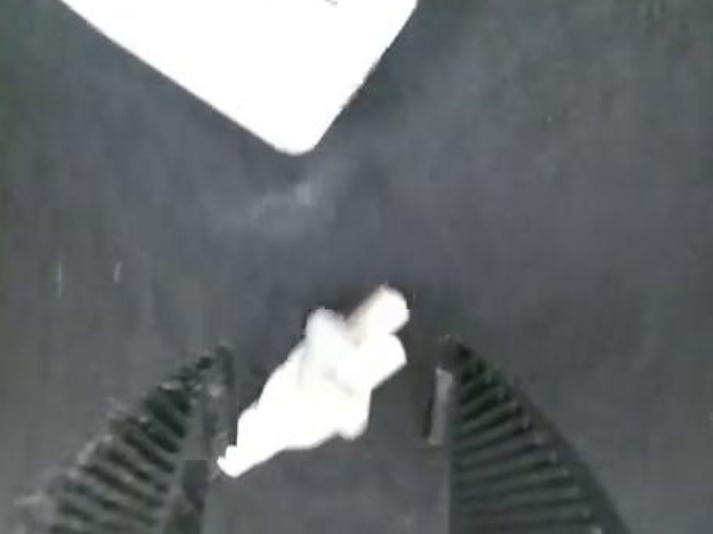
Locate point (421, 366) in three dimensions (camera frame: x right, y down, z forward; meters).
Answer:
(0.013, 0.020, 0.143)

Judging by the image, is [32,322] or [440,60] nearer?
[440,60]

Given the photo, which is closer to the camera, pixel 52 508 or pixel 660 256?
pixel 52 508

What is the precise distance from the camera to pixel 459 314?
138 mm

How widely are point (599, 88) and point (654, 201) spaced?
2.3 cm

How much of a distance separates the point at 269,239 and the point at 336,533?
0.075 metres

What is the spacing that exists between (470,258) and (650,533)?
8.2cm

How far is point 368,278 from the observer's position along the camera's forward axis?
134mm

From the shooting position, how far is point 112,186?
0.125 meters

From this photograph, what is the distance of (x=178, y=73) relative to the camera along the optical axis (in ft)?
0.321

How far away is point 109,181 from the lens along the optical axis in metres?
0.124

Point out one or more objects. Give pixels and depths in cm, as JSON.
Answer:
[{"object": "small white scrap", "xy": [321, 379], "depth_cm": 12.9}]

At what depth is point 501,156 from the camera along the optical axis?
0.124m

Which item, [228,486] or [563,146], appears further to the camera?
[228,486]

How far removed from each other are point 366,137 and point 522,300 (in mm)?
43

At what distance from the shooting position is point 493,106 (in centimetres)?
12.0

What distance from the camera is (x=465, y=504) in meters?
0.093

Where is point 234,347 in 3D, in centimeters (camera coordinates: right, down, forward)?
(-2.4, 1.6, 14.0)
